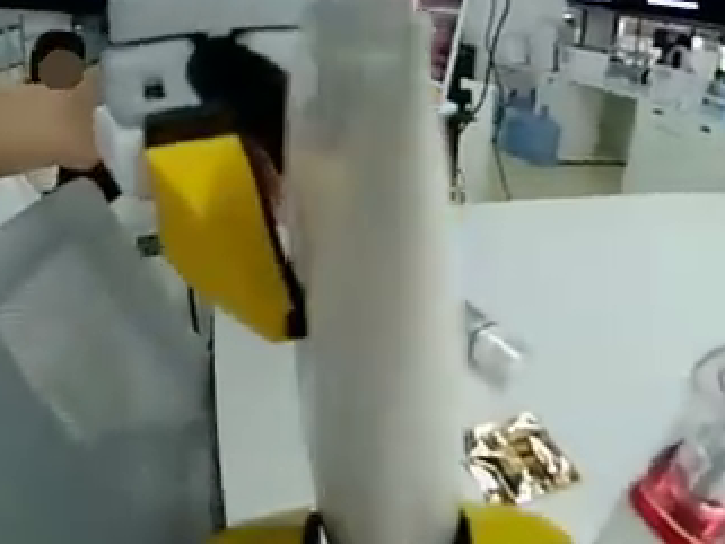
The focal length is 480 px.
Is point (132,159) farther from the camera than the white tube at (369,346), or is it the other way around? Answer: point (132,159)
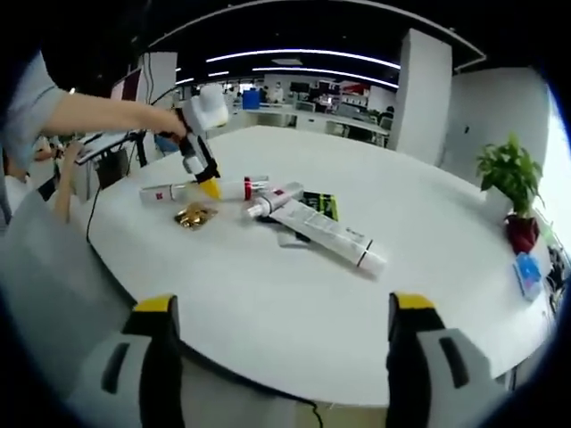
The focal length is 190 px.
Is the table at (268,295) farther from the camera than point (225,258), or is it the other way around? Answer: point (225,258)
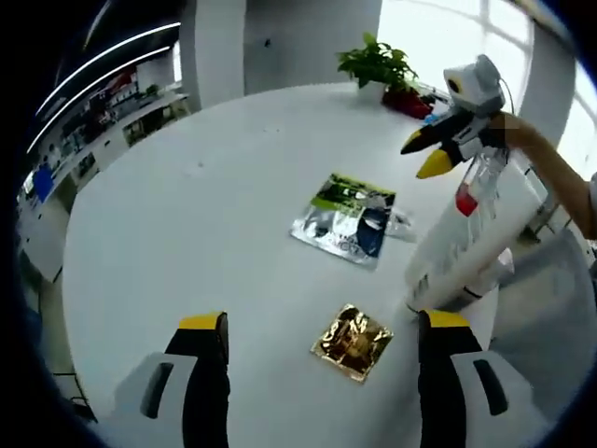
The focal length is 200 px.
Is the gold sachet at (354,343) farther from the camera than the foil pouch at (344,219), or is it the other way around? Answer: the foil pouch
